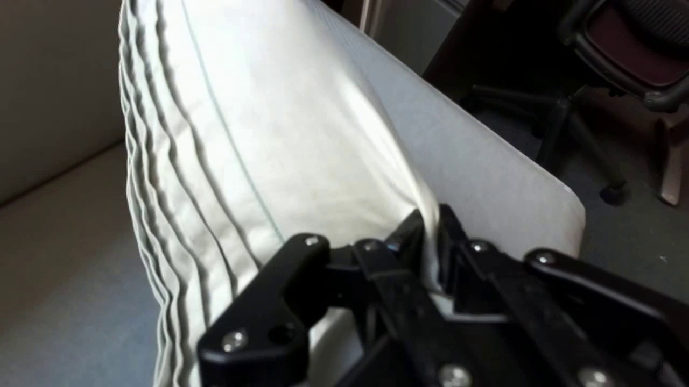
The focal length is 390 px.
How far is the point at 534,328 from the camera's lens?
84 mm

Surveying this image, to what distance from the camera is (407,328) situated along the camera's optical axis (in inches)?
3.35

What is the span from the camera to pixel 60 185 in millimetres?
413

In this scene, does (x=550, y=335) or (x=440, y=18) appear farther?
(x=440, y=18)

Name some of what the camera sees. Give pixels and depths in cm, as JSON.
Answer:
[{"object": "armrest", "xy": [484, 183], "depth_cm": 53.5}]

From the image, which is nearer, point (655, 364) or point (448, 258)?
point (655, 364)

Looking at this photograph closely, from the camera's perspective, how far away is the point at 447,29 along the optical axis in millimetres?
1361

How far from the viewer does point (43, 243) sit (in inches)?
14.90

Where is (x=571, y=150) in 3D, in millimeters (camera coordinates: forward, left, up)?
(1654, -937, 186)

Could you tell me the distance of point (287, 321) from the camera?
9.2cm

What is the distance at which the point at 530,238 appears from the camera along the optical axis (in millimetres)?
514

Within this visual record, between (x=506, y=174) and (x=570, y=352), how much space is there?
524 millimetres

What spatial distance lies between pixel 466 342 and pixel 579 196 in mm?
1669

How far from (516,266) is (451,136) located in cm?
47.2

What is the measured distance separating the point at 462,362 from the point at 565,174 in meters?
1.71

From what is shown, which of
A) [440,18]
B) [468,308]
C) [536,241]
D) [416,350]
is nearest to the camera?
[416,350]

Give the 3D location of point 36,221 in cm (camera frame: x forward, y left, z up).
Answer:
(38.7, 30.4, -2.6)

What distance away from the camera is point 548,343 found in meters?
0.08
